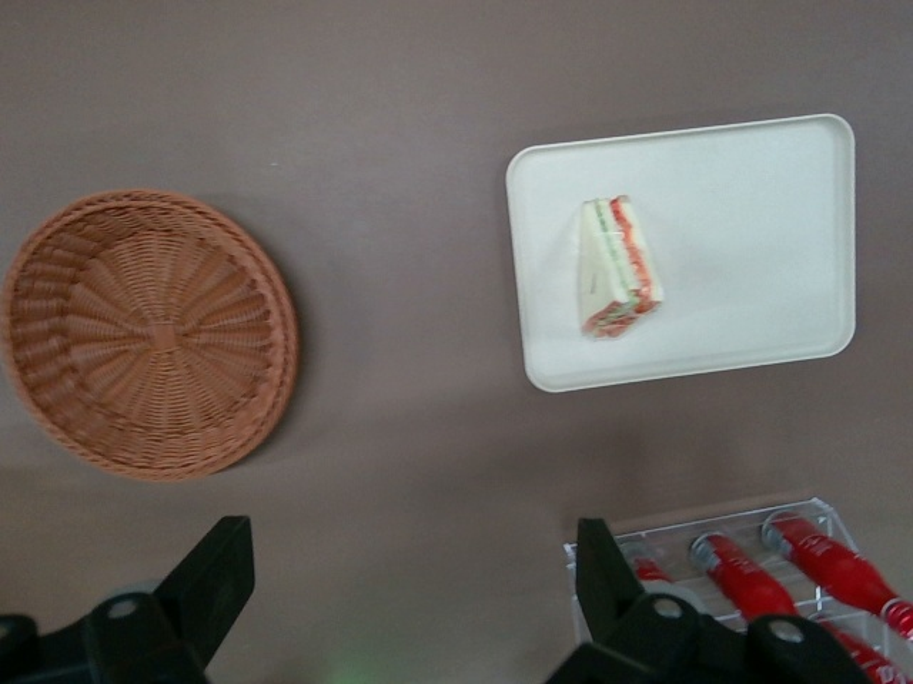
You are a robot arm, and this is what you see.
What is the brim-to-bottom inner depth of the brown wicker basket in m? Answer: 0.04 metres.
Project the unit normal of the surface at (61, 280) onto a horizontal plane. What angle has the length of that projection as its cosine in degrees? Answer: 37 degrees.
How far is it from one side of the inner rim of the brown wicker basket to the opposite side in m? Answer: 0.27 metres.
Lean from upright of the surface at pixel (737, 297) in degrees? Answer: 90 degrees.
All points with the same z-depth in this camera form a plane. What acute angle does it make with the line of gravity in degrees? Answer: 81 degrees.
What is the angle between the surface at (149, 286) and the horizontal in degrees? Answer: 2 degrees.
